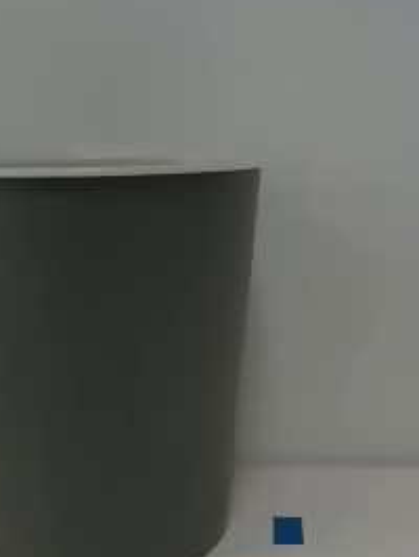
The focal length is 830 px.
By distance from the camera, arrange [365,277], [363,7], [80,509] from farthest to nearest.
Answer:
[365,277] → [363,7] → [80,509]

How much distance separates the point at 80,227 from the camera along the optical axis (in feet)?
1.270

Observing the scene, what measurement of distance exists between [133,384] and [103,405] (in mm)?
19

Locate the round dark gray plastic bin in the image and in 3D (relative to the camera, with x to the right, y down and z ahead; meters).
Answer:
(97, 386), at (-0.057, 0.055, 0.413)

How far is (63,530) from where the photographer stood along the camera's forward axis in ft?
1.429

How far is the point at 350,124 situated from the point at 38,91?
0.695 feet

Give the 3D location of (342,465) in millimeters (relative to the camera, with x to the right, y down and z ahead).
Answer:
(101, 143, 614)

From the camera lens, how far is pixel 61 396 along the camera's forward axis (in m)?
0.414

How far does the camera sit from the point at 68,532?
1.429ft

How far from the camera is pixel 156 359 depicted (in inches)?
16.49

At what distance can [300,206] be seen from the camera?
0.578m

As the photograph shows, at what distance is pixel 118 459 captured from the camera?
42.7 cm

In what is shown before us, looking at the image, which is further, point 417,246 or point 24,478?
point 417,246

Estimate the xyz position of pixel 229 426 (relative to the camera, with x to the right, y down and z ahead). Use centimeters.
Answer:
(1.2, 8.8, 48.1)

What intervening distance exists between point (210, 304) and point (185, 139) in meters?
0.175

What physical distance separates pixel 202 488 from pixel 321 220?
0.706 ft

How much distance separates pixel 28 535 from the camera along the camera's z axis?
1.458 feet

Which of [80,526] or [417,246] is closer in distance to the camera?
[80,526]
